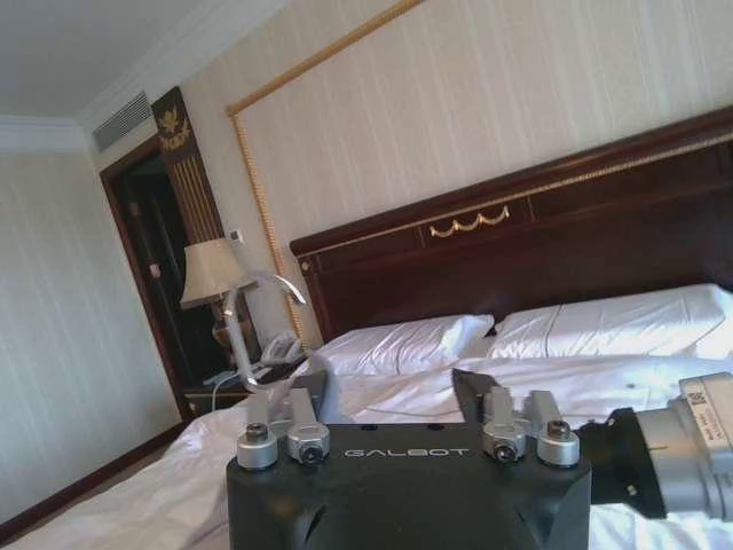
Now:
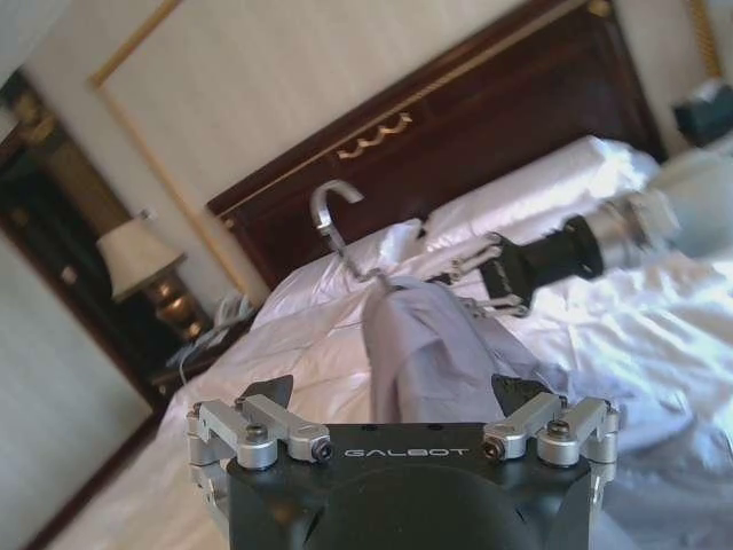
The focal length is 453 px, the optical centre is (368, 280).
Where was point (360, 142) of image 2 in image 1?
[454, 224]
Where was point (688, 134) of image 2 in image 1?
out of view
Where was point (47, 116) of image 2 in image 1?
[186, 129]
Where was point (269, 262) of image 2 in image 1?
[331, 315]
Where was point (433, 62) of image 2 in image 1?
[550, 165]
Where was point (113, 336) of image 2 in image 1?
[172, 338]
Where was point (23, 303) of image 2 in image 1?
[108, 283]
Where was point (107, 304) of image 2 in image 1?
[175, 307]
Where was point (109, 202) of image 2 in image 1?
[208, 216]
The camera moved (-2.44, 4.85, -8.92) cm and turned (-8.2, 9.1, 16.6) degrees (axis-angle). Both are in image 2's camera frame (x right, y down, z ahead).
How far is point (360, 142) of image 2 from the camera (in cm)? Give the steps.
Same point in image 1: (454, 224)
Lens distortion: small
With the camera's turn undone = (454, 224) rotated by (8.2, -9.1, -16.6) degrees = (354, 146)
Parallax in x = 354 − 360 = -6 px, too small to triangulate
Estimated depth ≈ 196.8 cm
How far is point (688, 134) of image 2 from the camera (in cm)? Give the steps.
Same point in image 1: out of view, so can't triangulate
Estimated depth ≈ 141.6 cm
